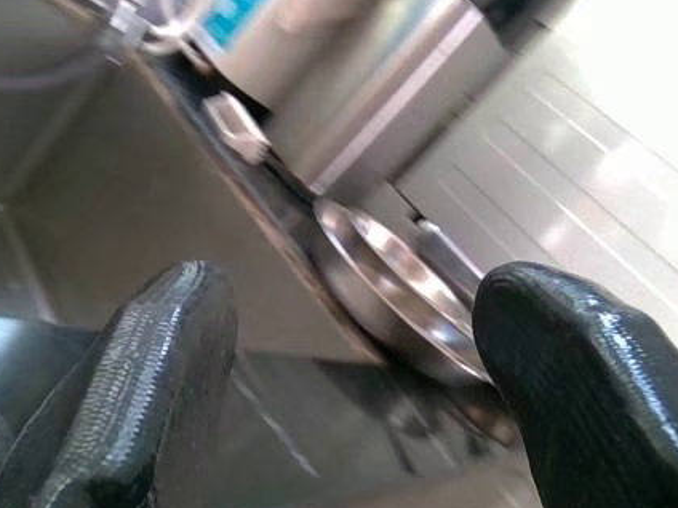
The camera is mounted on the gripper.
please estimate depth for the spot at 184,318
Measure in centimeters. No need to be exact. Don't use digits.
Eight centimetres.
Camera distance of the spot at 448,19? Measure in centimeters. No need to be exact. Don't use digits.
Fifty-six centimetres.
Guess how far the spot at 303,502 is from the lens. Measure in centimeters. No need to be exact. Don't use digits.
Twenty-one centimetres.
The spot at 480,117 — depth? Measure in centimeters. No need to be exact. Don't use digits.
Eighty-six centimetres.
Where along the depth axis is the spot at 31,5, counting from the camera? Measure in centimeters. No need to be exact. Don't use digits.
Fifty-two centimetres.
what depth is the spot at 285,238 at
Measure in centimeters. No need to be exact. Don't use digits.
Forty-eight centimetres.
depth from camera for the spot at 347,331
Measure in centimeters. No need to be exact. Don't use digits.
Forty-three centimetres.
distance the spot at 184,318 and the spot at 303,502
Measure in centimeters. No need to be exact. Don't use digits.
Sixteen centimetres.
